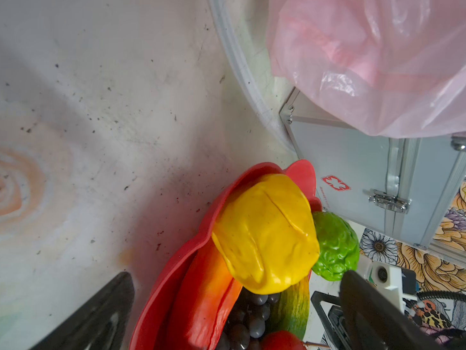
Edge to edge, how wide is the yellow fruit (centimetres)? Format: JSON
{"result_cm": 6.6}

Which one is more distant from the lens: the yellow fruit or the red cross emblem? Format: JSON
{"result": "red cross emblem"}

